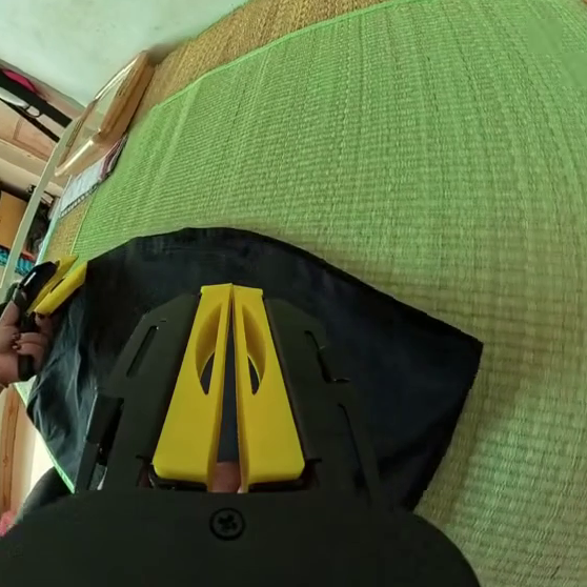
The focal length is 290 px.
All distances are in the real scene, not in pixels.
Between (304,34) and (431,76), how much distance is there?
0.764 ft

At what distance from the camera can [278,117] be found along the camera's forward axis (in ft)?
1.035

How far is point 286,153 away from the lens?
29.6 centimetres

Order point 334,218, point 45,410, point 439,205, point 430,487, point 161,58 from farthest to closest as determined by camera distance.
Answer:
point 161,58 > point 45,410 > point 334,218 > point 439,205 > point 430,487

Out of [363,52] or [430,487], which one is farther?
[363,52]

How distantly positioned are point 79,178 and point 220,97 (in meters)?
0.566

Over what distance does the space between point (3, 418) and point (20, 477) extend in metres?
0.646

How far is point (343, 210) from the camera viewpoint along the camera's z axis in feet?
0.802

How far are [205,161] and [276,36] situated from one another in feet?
0.852

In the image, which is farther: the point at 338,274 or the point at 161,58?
the point at 161,58

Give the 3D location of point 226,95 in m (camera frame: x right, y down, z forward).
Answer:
(-0.091, -0.312, 0.392)

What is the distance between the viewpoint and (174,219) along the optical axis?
369 mm

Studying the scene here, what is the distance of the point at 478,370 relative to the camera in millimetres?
164

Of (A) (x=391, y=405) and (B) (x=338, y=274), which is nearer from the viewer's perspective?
(A) (x=391, y=405)

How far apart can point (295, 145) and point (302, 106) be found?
59mm

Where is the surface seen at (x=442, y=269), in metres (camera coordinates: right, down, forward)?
(0.103, -0.016, 0.193)

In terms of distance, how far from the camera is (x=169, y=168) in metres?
0.413

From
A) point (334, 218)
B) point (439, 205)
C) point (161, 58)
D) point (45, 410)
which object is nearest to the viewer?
point (439, 205)

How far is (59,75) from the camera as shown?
66.0 centimetres

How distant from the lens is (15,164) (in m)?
1.243

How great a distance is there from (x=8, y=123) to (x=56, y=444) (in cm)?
179.6

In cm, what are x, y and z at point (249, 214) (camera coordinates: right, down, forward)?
(-4.4, -8.3, 29.8)

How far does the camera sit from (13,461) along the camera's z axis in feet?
6.023
